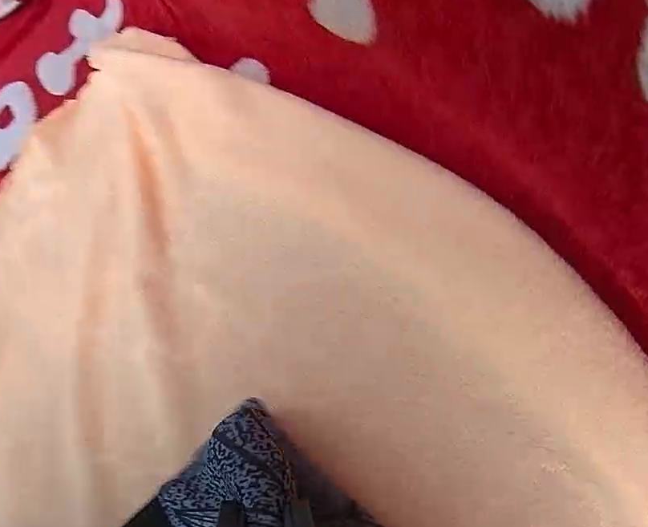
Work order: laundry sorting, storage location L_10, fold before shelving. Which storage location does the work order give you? Location L_10
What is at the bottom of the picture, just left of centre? It is a piece of dark fabric with a blue-grey pattern.
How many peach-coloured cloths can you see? You can see one peach-coloured cloth.
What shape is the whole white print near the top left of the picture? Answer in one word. Bone
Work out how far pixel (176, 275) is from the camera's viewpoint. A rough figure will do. ~21 cm.
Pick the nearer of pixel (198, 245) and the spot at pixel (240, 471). The spot at pixel (240, 471).
